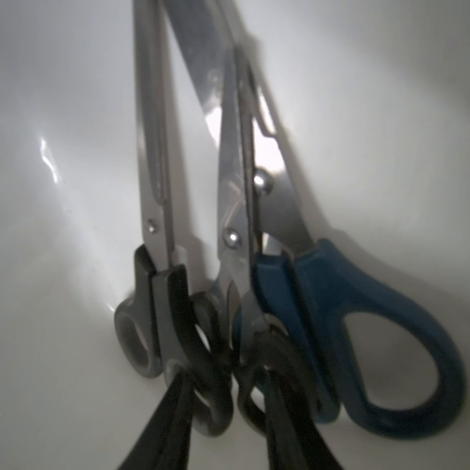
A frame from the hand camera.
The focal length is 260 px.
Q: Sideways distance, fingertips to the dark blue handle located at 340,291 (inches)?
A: 1.2in right
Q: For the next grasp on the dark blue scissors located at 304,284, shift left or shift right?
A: right
